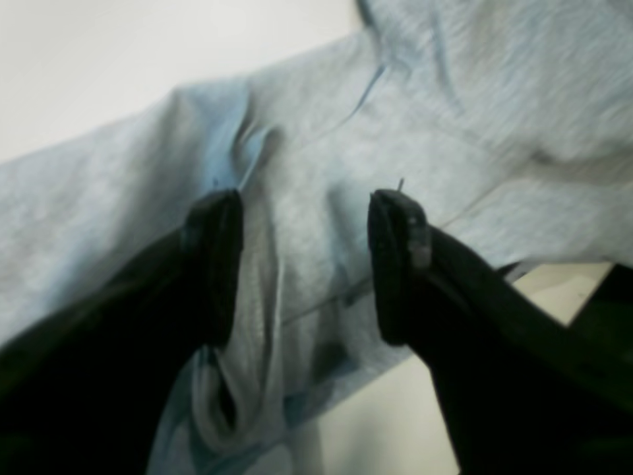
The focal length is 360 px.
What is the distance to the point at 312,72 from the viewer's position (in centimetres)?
16.4

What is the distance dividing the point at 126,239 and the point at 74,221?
19 millimetres

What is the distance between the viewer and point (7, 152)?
13.2cm

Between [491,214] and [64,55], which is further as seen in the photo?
[491,214]

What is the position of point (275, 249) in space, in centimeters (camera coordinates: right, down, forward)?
(-1.8, 0.5, 15.3)

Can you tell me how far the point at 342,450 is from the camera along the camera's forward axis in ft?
0.582

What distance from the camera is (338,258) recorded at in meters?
0.160

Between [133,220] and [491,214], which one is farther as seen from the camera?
[491,214]

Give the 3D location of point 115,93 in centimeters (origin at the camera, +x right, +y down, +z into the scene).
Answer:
(-8.1, -5.8, 14.2)

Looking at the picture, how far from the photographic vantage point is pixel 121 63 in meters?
0.143

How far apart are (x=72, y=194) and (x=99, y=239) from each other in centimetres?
2.0

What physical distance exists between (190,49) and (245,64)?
0.076ft

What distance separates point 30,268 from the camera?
0.412 ft

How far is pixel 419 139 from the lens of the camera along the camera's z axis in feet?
0.583

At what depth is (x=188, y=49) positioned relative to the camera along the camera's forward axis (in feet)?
0.496

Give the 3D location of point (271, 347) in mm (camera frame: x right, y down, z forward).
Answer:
(-19, 47, 153)

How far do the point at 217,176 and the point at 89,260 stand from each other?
57 millimetres

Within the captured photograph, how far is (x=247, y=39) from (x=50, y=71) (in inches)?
3.13

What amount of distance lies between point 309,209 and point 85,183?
0.289 ft

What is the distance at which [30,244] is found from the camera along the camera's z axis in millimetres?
127
